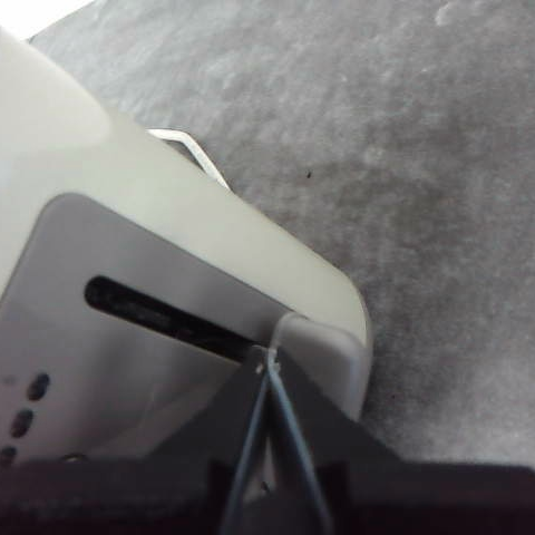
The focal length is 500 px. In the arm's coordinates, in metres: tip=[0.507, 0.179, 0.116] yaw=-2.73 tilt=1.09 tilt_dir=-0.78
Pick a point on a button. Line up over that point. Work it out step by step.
Button: at (322, 354)
Spot straight below the gripper: (414, 464)
Error right in the picture ≈ -0.004 m
Error up in the picture ≈ 0.023 m
Picture right, in the arm's axes = (cos(yaw), sin(yaw)) = (cos(-2.73), sin(-2.73)) = (-0.916, -0.400)
Picture up, in the arm's axes = (-sin(yaw), cos(yaw)) = (0.400, -0.916)
Move = error right × picture right + error up × picture up = -0.004 × (-0.916, -0.400) + 0.023 × (0.400, -0.916) = (0.013, -0.019) m
Target = tip + move = (0.507, 0.179) + (0.013, -0.019) = (0.520, 0.160) m
Distance to move = √(0.013² + (-0.019)²) = 0.023 m
Lined up to begin with (within 0.02 m)? 0.023 ≥ 0.02, so no
